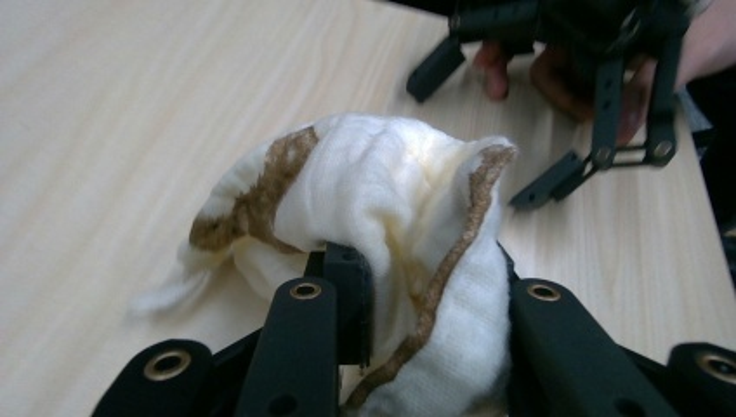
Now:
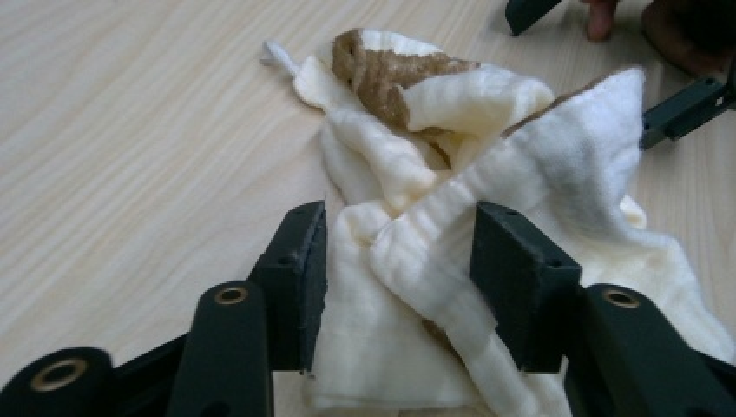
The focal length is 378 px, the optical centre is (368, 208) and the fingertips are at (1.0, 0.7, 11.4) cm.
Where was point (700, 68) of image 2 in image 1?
[582, 114]
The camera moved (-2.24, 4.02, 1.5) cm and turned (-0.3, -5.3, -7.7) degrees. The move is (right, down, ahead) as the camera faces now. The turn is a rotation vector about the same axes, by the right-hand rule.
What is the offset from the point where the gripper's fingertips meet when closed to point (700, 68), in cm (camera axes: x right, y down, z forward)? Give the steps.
Match in image 1: (582, 114)
Lens distortion: small
Without the rotation = (582, 114) rotated by (0.3, 5.3, 7.7) degrees = (643, 140)
Parallax in y = 140 - 68 = 72 px
Pixels from centre = 140 - 208 = -68 px
Depth = (focal length * move down - pixels from centre * move ahead) / parallax = (378 * 4.02 - (-68) * 1.5) / 72 = (1519.56 - (-102)) / 72 = 1621.56 / 72 = 22.5 cm
Right of the camera: about 20.0 cm
Down from the camera: about -8.4 cm
From the fingertips = (right, down, depth) - fingertips = (20.0, -8.4, 22.5) - (1.0, 0.7, 11.4) = (19.0, -9.1, 11.1) cm
Between the fingers? no
